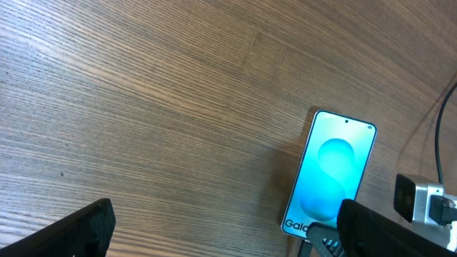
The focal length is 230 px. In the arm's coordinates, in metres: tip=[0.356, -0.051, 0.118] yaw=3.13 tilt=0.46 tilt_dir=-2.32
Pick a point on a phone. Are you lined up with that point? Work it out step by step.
Phone: pixel (330, 175)
Going straight down, the gripper lands at: (183, 148)
Gap right in the picture ≈ 0.168 m
Gap up in the picture ≈ -0.040 m
Picture right, in the arm's axes = (cos(yaw), sin(yaw)) = (cos(3.13), sin(3.13)) = (-1.000, 0.012)
Picture up, in the arm's axes = (-sin(yaw), cos(yaw)) = (-0.012, -1.000)
Move = gap right × picture right + gap up × picture up = 0.168 × (-1.000, 0.012) + (-0.040) × (-0.012, -1.000) = (-0.168, 0.042) m
New position = tip + move = (0.356, -0.051) + (-0.168, 0.042) = (0.188, -0.009) m
Length of the move = √((-0.168)² + 0.042²) = 0.173 m
Lined up (within 0.02 m)? 0.173 ≥ 0.02, so no
